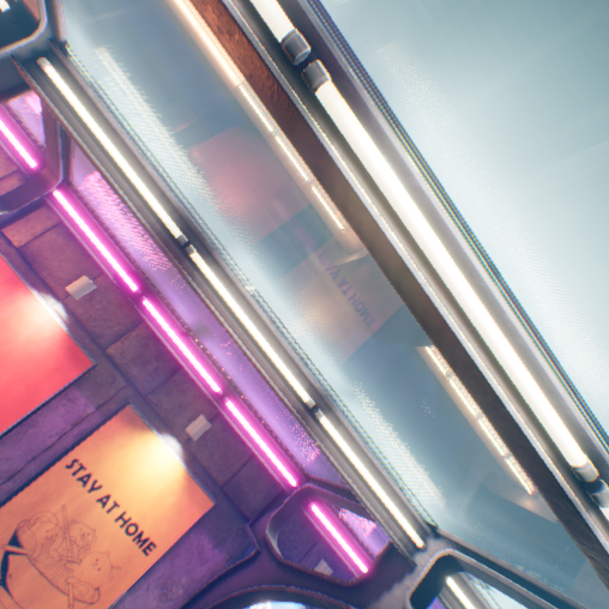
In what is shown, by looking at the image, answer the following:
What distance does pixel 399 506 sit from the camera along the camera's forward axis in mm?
4904

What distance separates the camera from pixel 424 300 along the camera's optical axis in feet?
5.47

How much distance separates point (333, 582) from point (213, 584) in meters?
2.73

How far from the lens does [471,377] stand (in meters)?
1.79

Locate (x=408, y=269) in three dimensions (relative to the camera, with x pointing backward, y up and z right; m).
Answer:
(-1.61, 0.15, 0.43)

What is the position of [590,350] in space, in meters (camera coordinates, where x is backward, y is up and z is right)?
(-9.44, -1.07, 6.83)

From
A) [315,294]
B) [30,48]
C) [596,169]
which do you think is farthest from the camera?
[315,294]

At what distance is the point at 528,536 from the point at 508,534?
5.70ft

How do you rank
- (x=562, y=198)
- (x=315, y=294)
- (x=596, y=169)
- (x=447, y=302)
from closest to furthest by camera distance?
(x=447, y=302), (x=596, y=169), (x=562, y=198), (x=315, y=294)

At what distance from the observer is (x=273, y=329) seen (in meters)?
4.27

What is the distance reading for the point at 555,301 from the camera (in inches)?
331

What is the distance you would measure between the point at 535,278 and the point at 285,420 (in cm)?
622

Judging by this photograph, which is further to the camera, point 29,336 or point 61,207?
point 29,336

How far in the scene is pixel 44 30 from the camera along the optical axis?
344cm

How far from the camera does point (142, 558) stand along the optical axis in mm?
7328

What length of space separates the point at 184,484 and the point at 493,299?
755cm

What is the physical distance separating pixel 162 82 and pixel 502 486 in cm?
3463

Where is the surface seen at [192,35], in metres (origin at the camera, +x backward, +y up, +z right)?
(-14.71, 10.87, -4.53)

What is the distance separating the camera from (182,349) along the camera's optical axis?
684 centimetres

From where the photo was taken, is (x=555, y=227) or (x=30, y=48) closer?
(x=30, y=48)

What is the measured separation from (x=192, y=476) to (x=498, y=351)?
24.3 ft

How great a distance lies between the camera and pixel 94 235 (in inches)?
251

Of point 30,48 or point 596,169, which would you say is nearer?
point 30,48
